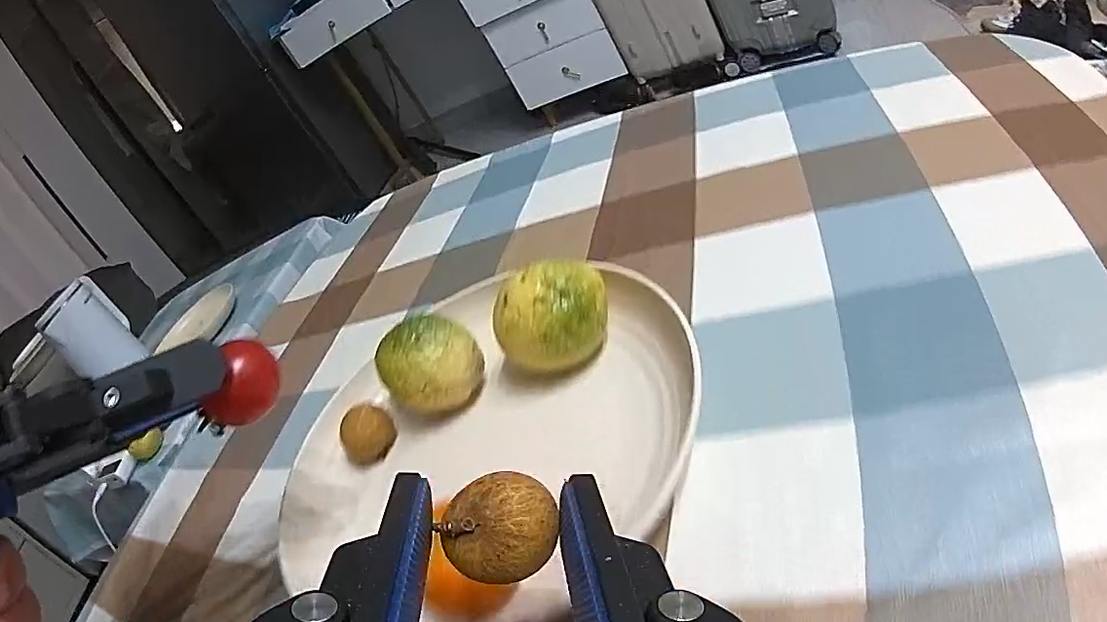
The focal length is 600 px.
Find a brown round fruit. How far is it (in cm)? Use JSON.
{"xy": [500, 521], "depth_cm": 12.0}
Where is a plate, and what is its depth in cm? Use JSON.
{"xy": [619, 420], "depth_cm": 23.3}
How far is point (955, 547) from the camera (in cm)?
12.9
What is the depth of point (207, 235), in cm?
259.2
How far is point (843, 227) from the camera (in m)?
0.245
